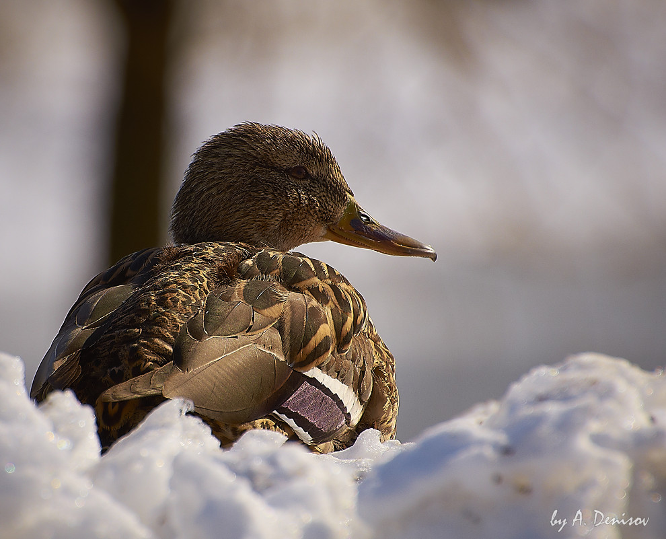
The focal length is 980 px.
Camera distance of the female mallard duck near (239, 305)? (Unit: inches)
16.7 in.

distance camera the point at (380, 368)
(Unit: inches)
20.8 in.

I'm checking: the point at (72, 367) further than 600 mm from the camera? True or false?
False.

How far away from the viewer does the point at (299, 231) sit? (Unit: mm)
610 mm.

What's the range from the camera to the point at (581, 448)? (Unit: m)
0.284 m.

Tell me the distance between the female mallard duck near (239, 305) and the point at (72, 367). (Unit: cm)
7.4 cm.

